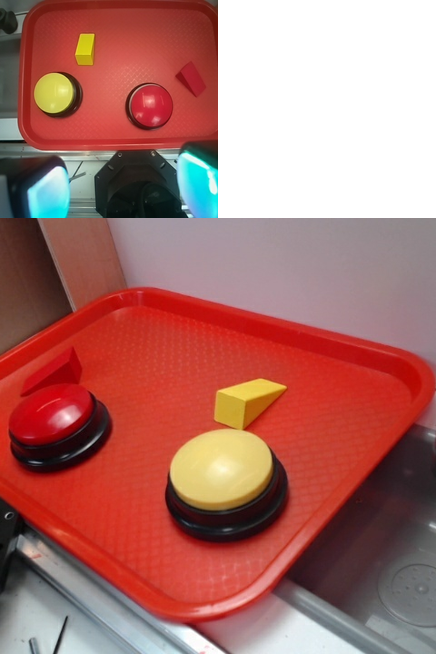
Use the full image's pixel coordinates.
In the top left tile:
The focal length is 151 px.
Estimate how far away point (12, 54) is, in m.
0.297
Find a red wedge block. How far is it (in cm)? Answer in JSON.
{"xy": [191, 77], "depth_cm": 29.0}
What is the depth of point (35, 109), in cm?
28.4
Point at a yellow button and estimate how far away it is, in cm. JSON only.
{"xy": [54, 93], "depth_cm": 24.8}
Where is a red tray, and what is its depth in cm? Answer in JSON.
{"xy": [123, 22], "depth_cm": 30.3}
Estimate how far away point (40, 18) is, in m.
0.299
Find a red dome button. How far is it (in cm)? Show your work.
Location: (150, 105)
Opposite edges: (146, 83), (152, 129)
Span in pixels = √((152 - 146)² + (129 - 83)²) = 46 px
Physical span ≈ 8.2 cm
Depth = focal length · physical span / span in pixels = 151 · 8.2 / 46 = 26.9 cm
